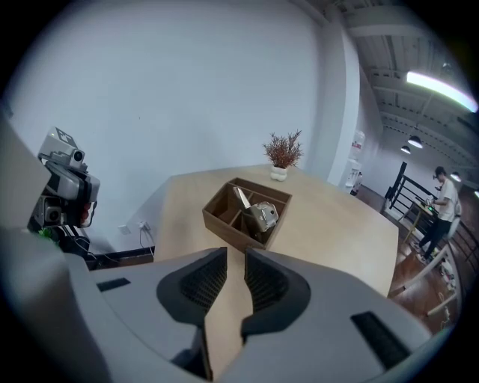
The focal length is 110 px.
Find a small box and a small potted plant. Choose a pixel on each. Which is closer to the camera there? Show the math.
Small box: pixel (220, 224), depth ~ 25.8 cm
Small potted plant: pixel (283, 152), depth ~ 51.5 cm
Depths: 25.8 < 51.5
Answer: small box
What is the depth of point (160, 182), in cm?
62.2
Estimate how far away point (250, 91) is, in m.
0.568
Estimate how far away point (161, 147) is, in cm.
54.0
